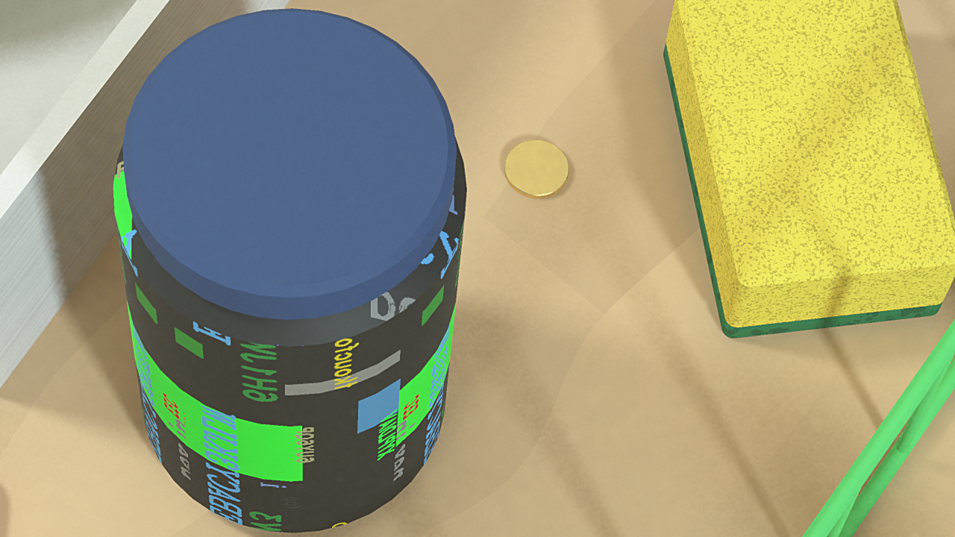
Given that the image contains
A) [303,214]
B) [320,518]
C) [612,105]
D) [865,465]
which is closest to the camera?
[303,214]

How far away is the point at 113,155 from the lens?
71.4 centimetres

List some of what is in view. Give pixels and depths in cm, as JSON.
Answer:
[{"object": "jar", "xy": [291, 265], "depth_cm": 58.9}, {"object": "sponge", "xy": [809, 162], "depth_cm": 73.0}]

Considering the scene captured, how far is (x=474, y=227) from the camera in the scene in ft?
2.474

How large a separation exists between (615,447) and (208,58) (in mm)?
178

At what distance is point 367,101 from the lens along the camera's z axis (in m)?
0.610

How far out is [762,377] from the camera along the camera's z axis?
737mm

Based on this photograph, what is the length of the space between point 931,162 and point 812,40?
0.049 metres

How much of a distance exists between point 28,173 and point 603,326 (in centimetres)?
16.9

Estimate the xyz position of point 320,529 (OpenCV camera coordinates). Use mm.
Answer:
(-41, 69, 703)

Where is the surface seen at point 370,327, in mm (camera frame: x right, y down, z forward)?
(-24, 13, 605)

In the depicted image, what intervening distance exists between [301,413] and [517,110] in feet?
0.549

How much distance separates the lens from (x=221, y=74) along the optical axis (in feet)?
2.004

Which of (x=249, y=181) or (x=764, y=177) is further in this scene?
(x=764, y=177)

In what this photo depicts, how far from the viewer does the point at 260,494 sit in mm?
681

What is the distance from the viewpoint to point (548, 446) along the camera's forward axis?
0.724 m

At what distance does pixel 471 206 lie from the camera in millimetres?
757

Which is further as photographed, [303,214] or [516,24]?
[516,24]
